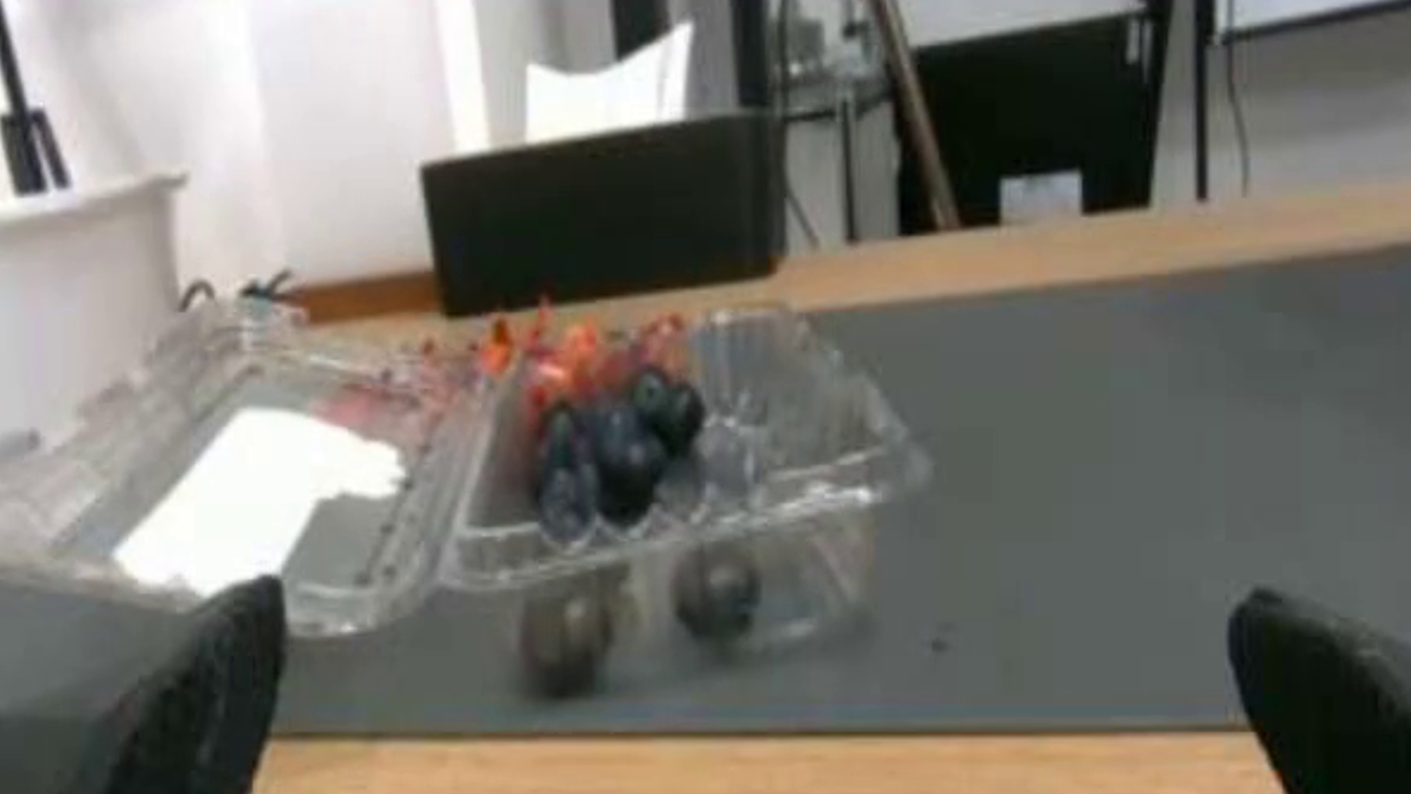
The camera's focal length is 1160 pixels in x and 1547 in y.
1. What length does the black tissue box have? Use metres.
0.219
